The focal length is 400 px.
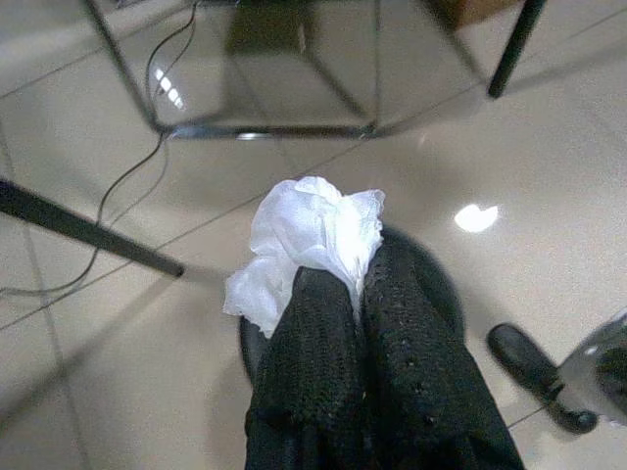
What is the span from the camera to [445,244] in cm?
69.3

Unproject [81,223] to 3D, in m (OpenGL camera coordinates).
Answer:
(-0.270, 0.015, -0.459)

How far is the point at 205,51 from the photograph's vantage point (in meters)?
0.872

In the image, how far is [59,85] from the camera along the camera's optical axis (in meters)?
0.877

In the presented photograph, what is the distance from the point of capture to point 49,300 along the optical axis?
0.743m

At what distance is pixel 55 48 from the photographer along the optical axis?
0.904 metres

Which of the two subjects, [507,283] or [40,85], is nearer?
[507,283]

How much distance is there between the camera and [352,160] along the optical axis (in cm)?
76.1

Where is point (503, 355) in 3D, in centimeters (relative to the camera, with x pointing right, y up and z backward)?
(28.9, -18.6, -61.9)

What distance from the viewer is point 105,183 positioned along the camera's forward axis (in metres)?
0.803

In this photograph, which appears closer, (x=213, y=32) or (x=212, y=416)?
(x=212, y=416)

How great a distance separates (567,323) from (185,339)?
628mm

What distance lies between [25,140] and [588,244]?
3.641 ft

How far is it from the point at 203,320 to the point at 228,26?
2.091ft

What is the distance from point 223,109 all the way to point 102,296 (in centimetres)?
43.7

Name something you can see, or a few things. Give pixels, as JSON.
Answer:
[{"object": "crumpled white tissue", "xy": [309, 229]}]

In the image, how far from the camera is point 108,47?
616 mm

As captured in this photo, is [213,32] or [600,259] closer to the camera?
[600,259]
